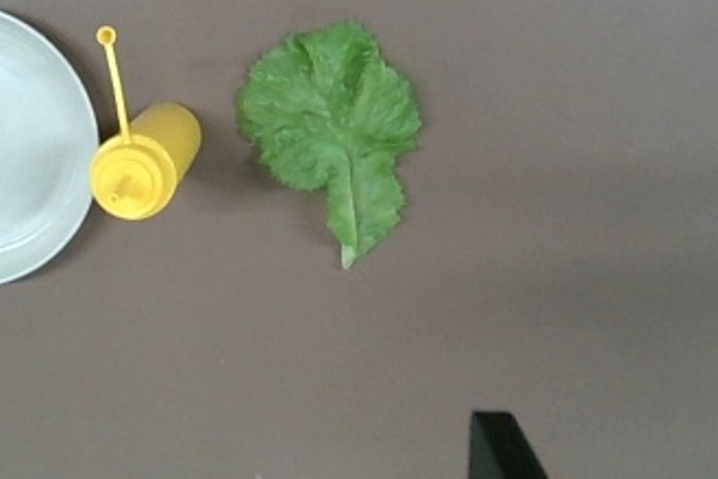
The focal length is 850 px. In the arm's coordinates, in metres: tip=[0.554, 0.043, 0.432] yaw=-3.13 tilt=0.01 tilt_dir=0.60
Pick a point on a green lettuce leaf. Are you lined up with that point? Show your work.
Green lettuce leaf: pixel (327, 114)
Where the gripper would land: (268, 137)
Offset right in the image ≈ 0.040 m
Offset up in the image ≈ 0.017 m
Image right, in the arm's axes = (cos(yaw), sin(yaw)) = (cos(-3.13), sin(-3.13)) = (-1.000, -0.012)
Image up, in the arm's axes = (-sin(yaw), cos(yaw)) = (0.012, -1.000)
Move = offset right * image right + offset up * image up = 0.040 * (-1.000, -0.012) + 0.017 * (0.012, -1.000) = (-0.040, -0.017) m
Target = tip + move = (0.554, 0.043) + (-0.040, -0.017) = (0.514, 0.026) m
Length of the move = sqrt((-0.040)^2 + (-0.017)^2) = 0.043 m
Lined up (within 0.02 m)? 0.043 >= 0.02, so no
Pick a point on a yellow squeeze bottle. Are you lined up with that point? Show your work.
Yellow squeeze bottle: pixel (138, 164)
Where the gripper would land: (268, 137)
Offset right in the image ≈ -0.066 m
Offset up in the image ≈ 0.006 m (measured in the arm's xy plane; from this camera angle, the point appears below the landing spot)
Image right, in the arm's axes = (cos(yaw), sin(yaw)) = (cos(-3.13), sin(-3.13)) = (-1.000, -0.012)
Image up, in the arm's axes = (-sin(yaw), cos(yaw)) = (0.012, -1.000)
Move = offset right * image right + offset up * image up = -0.066 * (-1.000, -0.012) + 0.006 * (0.012, -1.000) = (0.066, -0.005) m
Target = tip + move = (0.554, 0.043) + (0.066, -0.005) = (0.620, 0.038) m
Length of the move = sqrt(0.066^2 + (-0.005)^2) = 0.066 m
Lined up (within 0.02 m)? 0.066 >= 0.02, so no
